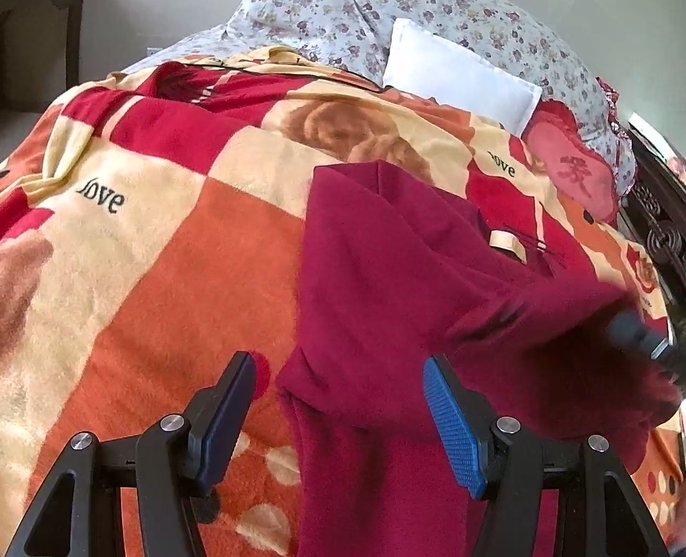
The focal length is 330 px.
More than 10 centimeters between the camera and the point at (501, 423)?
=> No
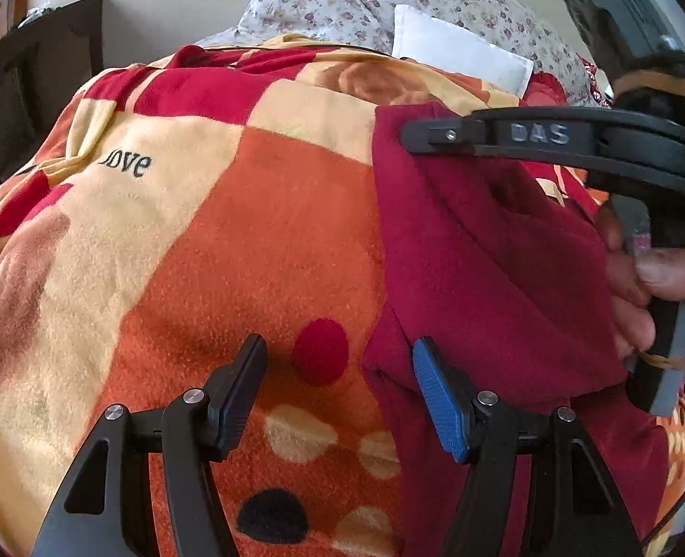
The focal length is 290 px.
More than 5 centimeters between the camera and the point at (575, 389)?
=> Yes
